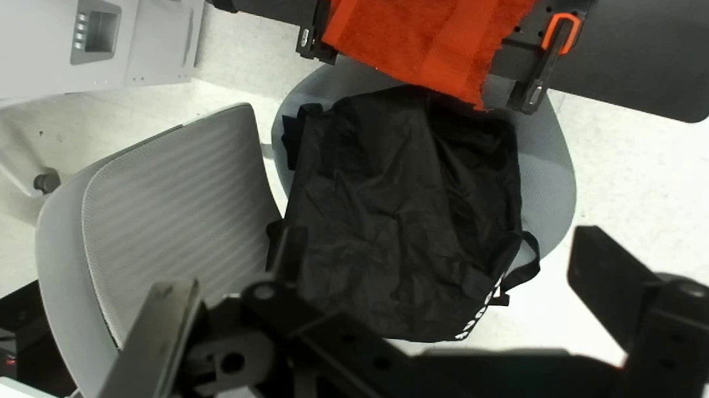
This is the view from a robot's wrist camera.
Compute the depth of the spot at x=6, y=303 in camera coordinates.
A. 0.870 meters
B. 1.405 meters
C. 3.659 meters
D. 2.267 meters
B.
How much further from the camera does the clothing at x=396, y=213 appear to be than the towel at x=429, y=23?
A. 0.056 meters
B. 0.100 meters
B.
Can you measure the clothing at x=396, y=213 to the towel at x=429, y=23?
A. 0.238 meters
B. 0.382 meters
A.
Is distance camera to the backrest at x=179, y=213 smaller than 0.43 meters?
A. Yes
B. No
B.
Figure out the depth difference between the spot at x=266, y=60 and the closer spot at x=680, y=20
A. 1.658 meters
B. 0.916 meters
B.
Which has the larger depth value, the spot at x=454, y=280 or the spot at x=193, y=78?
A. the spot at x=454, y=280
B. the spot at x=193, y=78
B.
